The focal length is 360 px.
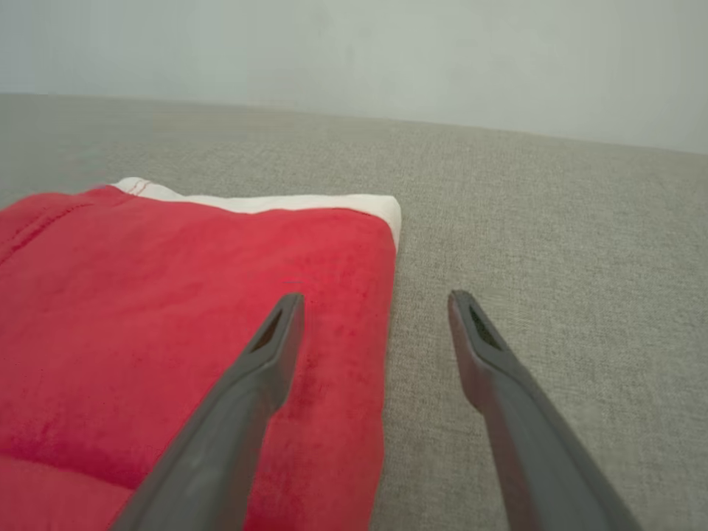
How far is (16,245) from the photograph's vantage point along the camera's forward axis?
0.163m

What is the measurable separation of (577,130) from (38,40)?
0.754 metres

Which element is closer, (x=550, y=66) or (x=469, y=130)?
(x=469, y=130)

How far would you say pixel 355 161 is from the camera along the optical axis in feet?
0.865

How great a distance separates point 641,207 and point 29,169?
0.425 m

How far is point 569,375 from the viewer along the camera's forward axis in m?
0.138

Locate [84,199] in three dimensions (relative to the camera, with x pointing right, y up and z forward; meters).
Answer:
(-0.130, 0.032, 0.186)

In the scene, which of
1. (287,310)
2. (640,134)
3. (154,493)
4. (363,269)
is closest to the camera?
(154,493)

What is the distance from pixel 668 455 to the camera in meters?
0.114

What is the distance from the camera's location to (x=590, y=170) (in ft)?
0.797

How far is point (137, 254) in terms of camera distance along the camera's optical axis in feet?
0.527

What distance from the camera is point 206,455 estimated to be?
0.062 m

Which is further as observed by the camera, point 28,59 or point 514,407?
point 28,59

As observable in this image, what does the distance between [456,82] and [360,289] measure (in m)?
0.384

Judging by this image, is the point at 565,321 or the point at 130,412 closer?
the point at 130,412

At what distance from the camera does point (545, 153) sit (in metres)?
0.264

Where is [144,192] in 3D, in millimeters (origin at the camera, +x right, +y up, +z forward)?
(-108, 38, 199)

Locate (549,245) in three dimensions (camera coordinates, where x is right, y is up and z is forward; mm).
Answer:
(107, 11, 188)

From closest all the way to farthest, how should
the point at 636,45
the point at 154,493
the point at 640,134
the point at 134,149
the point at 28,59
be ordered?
the point at 154,493 < the point at 134,149 < the point at 636,45 < the point at 640,134 < the point at 28,59

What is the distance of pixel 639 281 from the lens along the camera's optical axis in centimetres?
16.8

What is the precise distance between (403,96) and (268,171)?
0.917 ft

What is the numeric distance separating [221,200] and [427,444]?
0.151m

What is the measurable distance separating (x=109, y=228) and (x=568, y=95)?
0.458 meters
